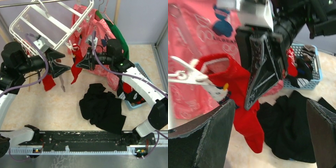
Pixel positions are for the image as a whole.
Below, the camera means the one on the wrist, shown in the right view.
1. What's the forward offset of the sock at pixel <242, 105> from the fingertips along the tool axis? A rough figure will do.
Still 6 cm.
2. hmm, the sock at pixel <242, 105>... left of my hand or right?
It's left for the sock at pixel <242, 105>.
